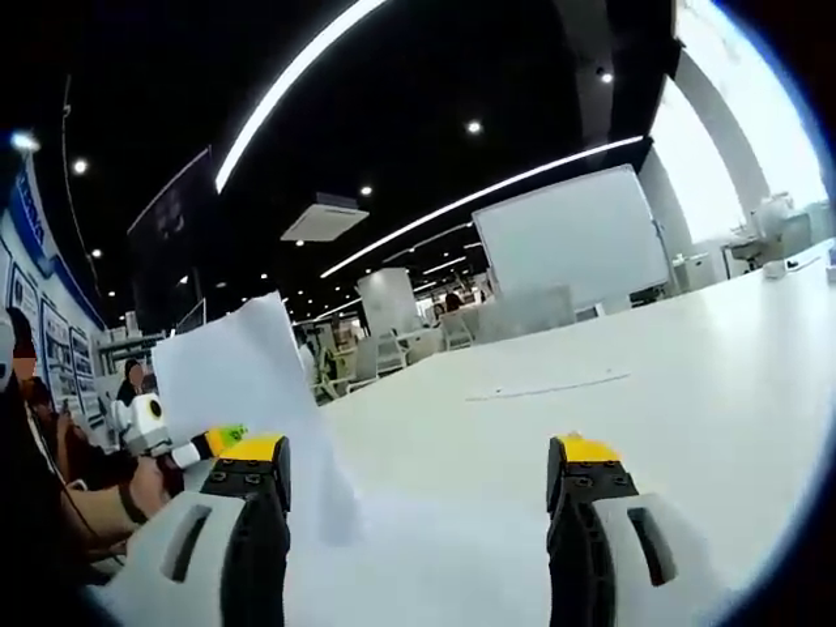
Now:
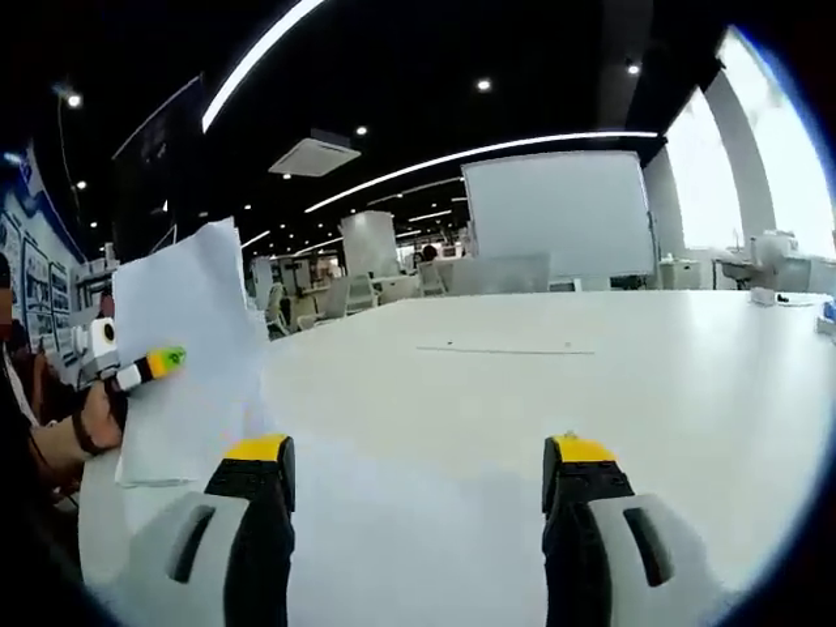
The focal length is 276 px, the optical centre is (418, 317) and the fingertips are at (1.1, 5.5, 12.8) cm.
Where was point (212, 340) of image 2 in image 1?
[272, 414]
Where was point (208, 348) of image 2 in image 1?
[269, 422]
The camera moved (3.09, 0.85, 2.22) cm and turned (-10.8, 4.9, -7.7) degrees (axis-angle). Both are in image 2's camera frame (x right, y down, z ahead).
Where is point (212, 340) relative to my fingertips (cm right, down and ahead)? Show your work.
Match in image 1: (272, 414)
Lens distortion: too large to triangulate
Depth ≈ 24.2 cm
Right of the camera ≈ -22.9 cm
Down from the camera ≈ 2.6 cm
From the fingertips = (right, down, depth) - fingertips = (-22.9, 2.6, 24.2) - (1.1, 5.5, 12.8) = (-24.0, -2.9, 11.4) cm
Between the fingers? no
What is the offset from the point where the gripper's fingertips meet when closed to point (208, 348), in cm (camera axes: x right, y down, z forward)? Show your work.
Match in image 1: (269, 422)
Lens distortion: too large to triangulate
Depth ≈ 23.8 cm
Right of the camera ≈ -23.2 cm
Down from the camera ≈ 3.4 cm
From the fingertips = (right, down, depth) - fingertips = (-23.2, 3.4, 23.8) - (1.1, 5.5, 12.8) = (-24.3, -2.1, 11.0) cm
Between the fingers? no
